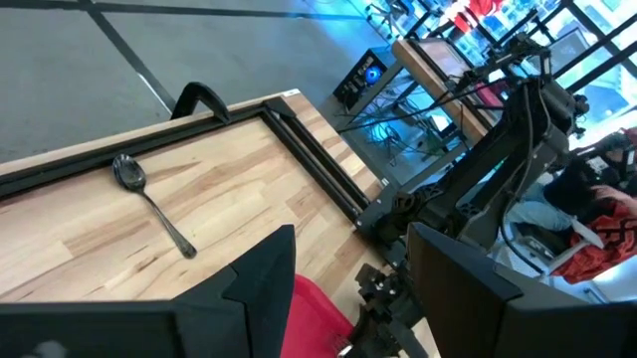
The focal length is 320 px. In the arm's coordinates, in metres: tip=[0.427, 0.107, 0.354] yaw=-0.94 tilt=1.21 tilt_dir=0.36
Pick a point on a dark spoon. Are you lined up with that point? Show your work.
Dark spoon: pixel (129, 173)
Going straight down, the gripper lands: below the picture
Error right in the picture ~ -0.100 m
Error up in the picture ~ 0.254 m
Picture right, in the arm's axes = (cos(yaw), sin(yaw)) = (cos(-0.94), sin(-0.94)) = (0.590, -0.808)
Picture up, in the arm's axes = (-sin(yaw), cos(yaw)) = (0.808, 0.590)
Move = error right * picture right + error up * picture up = -0.100 * (0.590, -0.808) + 0.254 * (0.808, 0.590) = (0.146, 0.231) m
New position = tip + move = (0.427, 0.107) + (0.146, 0.231) = (0.573, 0.338) m
Distance to move = sqrt(0.146**2 + 0.231**2) = 0.273 m
Lined up (within 0.02 m)? 0.273 >= 0.02, so no
